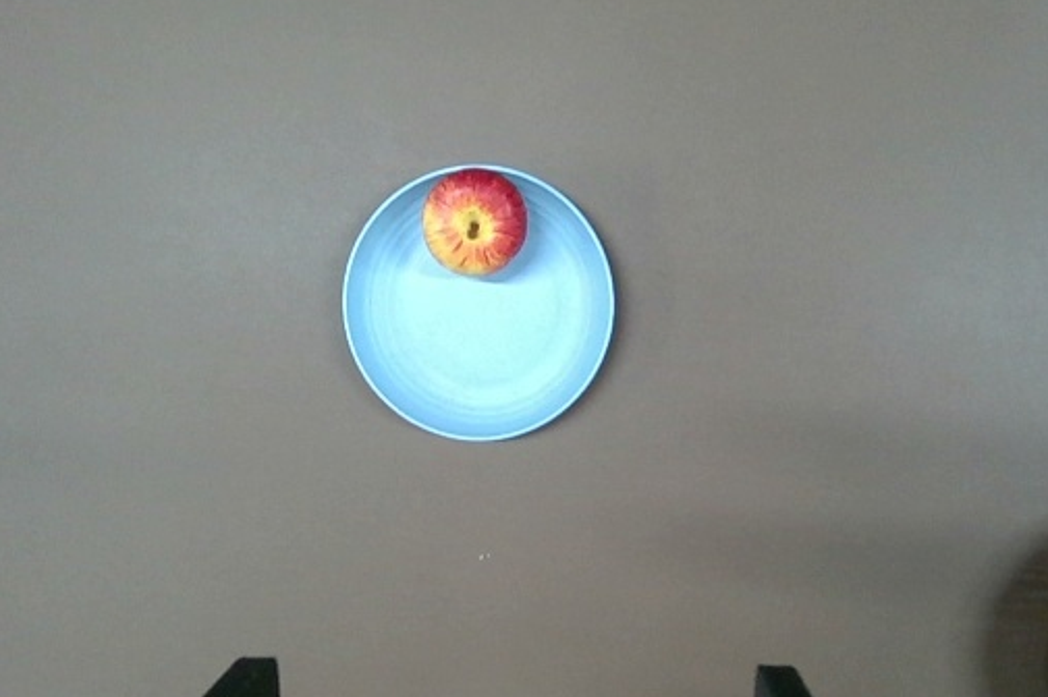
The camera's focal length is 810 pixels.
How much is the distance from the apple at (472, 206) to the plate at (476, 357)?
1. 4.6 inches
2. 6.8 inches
1
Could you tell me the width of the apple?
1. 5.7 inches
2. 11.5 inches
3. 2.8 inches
3
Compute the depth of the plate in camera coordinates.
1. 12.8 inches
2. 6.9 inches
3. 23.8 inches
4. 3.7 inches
3
